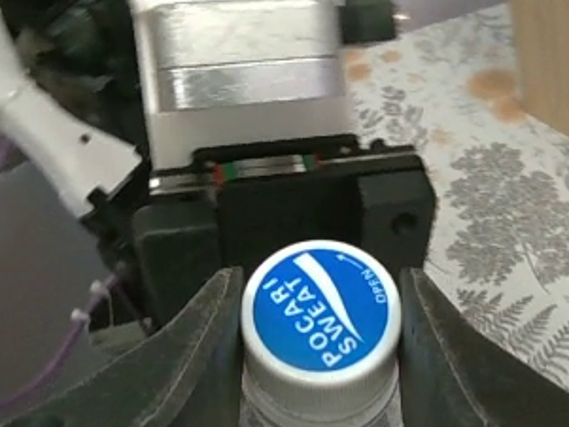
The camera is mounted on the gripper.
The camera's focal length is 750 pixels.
* **the point at 199,10 observed depth:** 0.161 meters
* **less depth (the point at 431,371 vs the point at 511,320):** The point at 431,371
* **the point at 150,97 distance from the point at 511,320:** 0.386 meters
* **the point at 259,390 vs the point at 99,273 closest:** The point at 259,390
